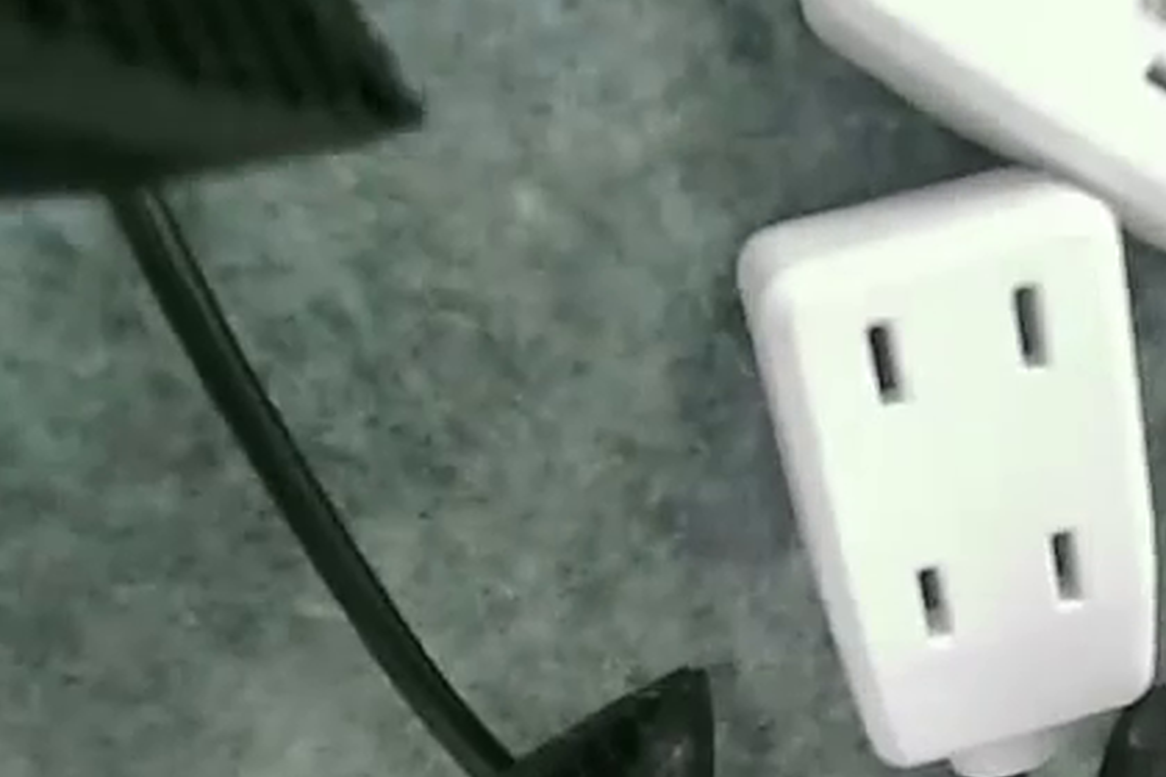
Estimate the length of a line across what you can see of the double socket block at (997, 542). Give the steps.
True size ≈ 5.3 cm
Endpoints: (913, 194), (1043, 731)
Size in the image = √((1043 - 913)² + (731 - 194)²) = 553 px
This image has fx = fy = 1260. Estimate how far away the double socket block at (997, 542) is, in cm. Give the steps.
Depth = focal length × true size / size in the image = 1260 × 5.3 / 553 = 12.1 cm
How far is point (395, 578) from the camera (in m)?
0.126
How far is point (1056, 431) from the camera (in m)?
0.113
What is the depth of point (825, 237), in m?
0.109
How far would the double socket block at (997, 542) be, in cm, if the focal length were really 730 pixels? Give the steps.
Depth = focal length × true size / size in the image = 730 × 5.3 / 553 = 7.0 cm
